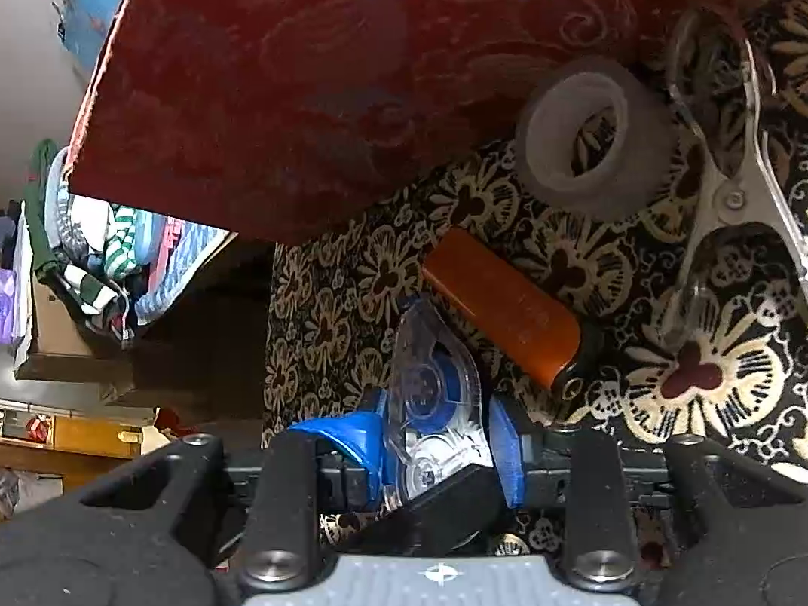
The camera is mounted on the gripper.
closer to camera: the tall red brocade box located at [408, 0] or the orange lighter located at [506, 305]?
I'd say the tall red brocade box.

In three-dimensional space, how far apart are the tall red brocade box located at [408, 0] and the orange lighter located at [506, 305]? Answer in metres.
They're about 0.084 meters apart.

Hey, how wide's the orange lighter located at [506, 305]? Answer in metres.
Around 0.020 meters across.

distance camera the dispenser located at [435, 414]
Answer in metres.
About 0.167 meters from the camera.

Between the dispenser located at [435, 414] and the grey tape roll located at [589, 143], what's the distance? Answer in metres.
I'd say 0.092 meters.

